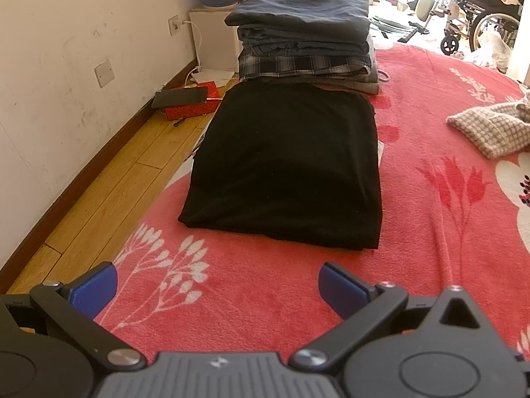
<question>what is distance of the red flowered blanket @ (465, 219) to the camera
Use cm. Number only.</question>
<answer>31.1</answer>
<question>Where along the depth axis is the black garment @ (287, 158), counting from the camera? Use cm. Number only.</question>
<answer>34.8</answer>
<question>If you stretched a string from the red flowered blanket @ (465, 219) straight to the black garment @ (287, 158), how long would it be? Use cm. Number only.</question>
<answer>25.4</answer>
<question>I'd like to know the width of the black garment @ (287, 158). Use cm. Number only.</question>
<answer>22.1</answer>
